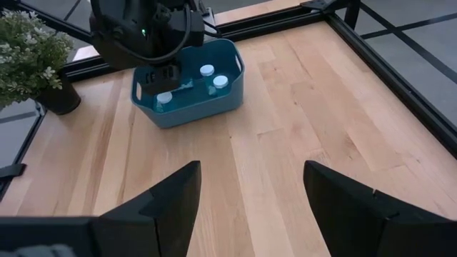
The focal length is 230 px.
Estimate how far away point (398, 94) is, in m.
0.393
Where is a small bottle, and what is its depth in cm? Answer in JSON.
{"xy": [207, 70], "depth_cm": 46.9}
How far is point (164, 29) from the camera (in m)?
0.316
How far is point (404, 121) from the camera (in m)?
0.364
